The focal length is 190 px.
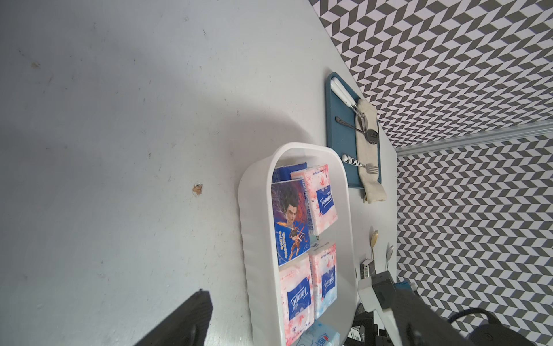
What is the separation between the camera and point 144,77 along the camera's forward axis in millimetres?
156

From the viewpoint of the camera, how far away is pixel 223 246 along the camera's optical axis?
201 mm

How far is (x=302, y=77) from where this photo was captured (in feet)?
1.101

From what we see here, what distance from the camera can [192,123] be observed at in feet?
0.601

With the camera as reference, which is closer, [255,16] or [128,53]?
[128,53]

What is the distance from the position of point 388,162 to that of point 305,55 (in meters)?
0.534

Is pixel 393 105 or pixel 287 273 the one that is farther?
pixel 393 105

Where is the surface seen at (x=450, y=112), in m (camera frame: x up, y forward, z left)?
(0.208, 0.632, -0.529)

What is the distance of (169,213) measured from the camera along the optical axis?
16.5 centimetres

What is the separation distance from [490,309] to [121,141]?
977 millimetres

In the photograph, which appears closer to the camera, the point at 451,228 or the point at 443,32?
the point at 443,32

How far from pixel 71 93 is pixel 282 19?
0.284 metres

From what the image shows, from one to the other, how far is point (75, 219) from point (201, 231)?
0.084 meters

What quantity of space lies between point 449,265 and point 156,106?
3.038ft

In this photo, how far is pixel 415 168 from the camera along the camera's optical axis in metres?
0.818

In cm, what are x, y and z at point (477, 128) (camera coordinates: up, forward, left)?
(17.6, 68.8, -67.5)

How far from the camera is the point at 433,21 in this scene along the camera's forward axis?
0.393 meters

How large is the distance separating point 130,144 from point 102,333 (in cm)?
12.3

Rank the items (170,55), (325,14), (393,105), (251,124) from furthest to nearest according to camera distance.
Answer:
(393,105)
(325,14)
(251,124)
(170,55)

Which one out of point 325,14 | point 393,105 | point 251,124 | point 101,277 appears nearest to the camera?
point 101,277

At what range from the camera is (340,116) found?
0.422 m

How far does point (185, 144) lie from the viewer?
177 millimetres

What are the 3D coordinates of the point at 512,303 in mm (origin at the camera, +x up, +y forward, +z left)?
(-348, 581, -680)
